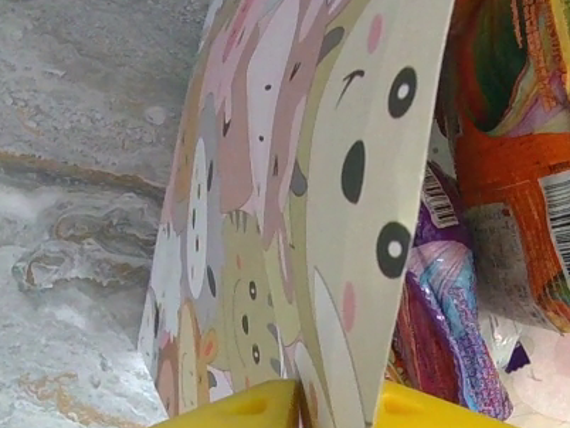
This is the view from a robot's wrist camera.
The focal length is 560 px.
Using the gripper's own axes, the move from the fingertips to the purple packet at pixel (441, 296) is 1.4 inches right, 1.0 inches down and 2.6 inches forward.
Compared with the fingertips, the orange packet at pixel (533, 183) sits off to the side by 2.5 inches right.
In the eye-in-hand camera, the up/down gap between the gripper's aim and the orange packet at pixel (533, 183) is 0.2 inches up.
